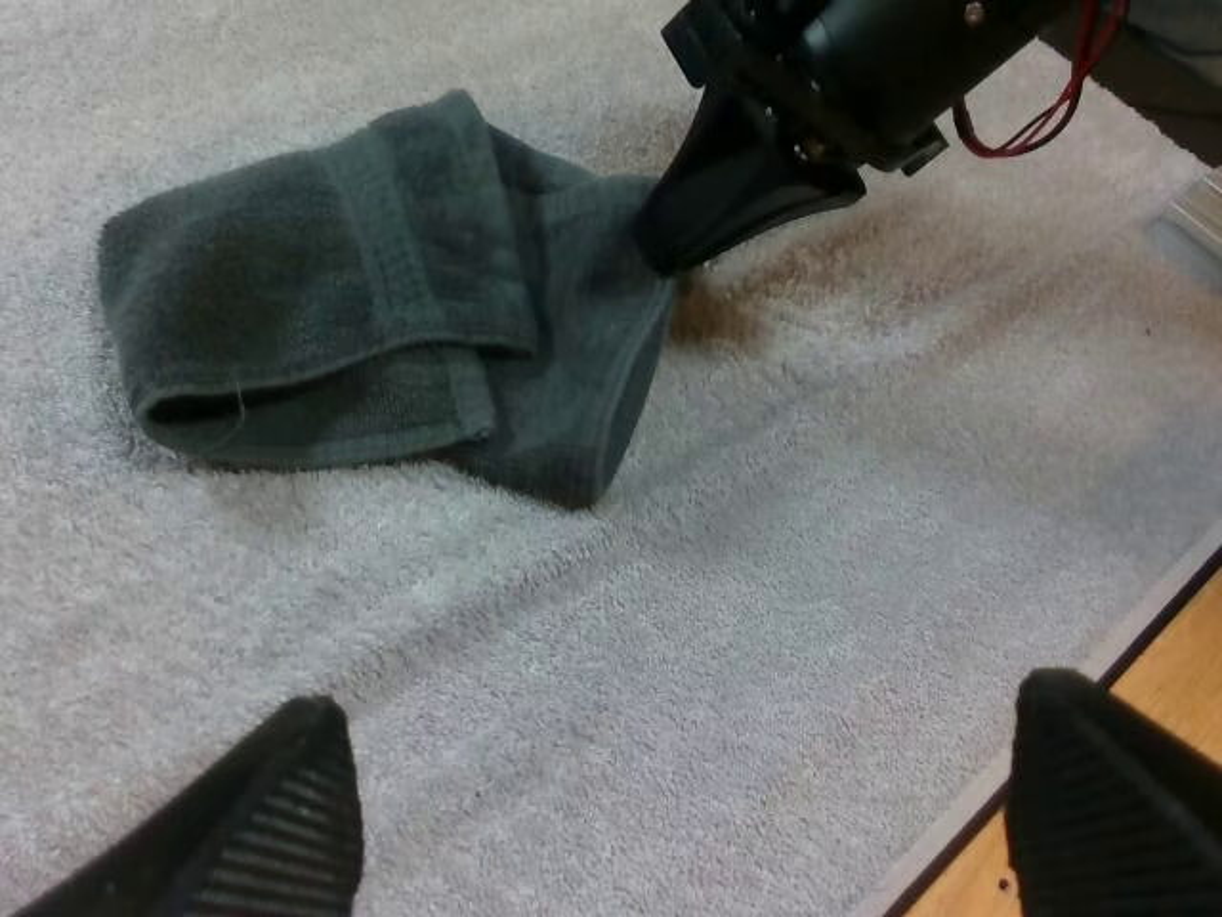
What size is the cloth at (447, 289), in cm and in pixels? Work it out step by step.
Real size ≈ 19.5 cm
Endpoints: (99, 248), (666, 316)
Apparent size = √((666 − 99)² + (316 − 248)²) = 571 px
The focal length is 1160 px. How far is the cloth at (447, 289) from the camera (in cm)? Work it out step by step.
Distance = focal length × real size / apparent size = 1160 × 19.5 / 571 = 39.6 cm
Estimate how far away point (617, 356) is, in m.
0.424
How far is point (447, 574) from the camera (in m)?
0.367
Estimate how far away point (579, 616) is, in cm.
36.9
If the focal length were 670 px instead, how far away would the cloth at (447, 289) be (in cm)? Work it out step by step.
Distance = focal length × real size / apparent size = 670 × 19.5 / 571 = 22.9 cm
